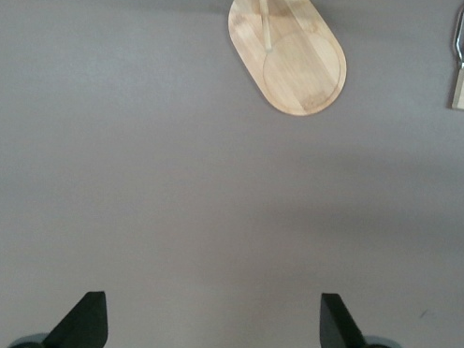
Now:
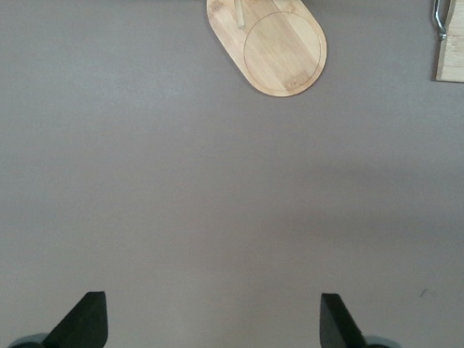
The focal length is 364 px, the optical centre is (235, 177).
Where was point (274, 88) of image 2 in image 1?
[291, 106]
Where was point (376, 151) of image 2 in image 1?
[387, 174]
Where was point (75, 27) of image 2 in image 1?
[92, 32]
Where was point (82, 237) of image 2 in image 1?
[89, 243]
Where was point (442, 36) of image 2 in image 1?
[462, 64]
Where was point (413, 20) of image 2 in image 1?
[433, 46]
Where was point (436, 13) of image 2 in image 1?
[457, 42]
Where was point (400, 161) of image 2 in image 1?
[410, 185]
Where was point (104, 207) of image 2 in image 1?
[112, 214]
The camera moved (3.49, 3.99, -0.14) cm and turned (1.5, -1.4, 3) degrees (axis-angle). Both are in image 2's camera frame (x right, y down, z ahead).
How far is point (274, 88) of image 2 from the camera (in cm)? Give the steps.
Same point in image 1: (291, 106)
Lens distortion: small
Without the rotation = (291, 106) rotated by (-1.5, 1.4, -3) degrees = (296, 113)
Parallax in y = 113 - 88 = 25 px
Pixels from centre = 113 - 177 = -64 px
Depth = (focal length * move down - pixels from centre * move ahead) / parallax = (364 * 3.99 - (-64) * (-0.14)) / 25 = (1452.36 - 8.96) / 25 = 1443.4 / 25 = 57.7 cm
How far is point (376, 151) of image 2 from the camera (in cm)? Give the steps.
Same point in image 1: (387, 174)
Lens distortion: small
Without the rotation = (387, 174) rotated by (-1.5, 1.4, -3) degrees = (397, 175)
Parallax in y = 175 - 151 = 24 px
Pixels from centre = 175 - 177 = -2 px
Depth = (focal length * move down - pixels from centre * move ahead) / parallax = (364 * 3.99 - (-2) * (-0.14)) / 24 = (1452.36 - 0.28) / 24 = 1452.08 / 24 = 60.5 cm
